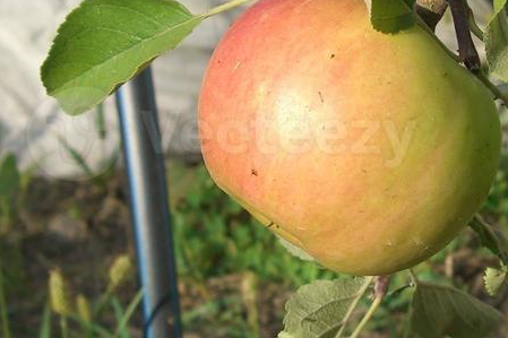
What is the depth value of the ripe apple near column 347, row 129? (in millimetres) 518
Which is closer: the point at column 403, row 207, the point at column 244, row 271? point at column 403, row 207
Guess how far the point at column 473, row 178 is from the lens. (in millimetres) 529
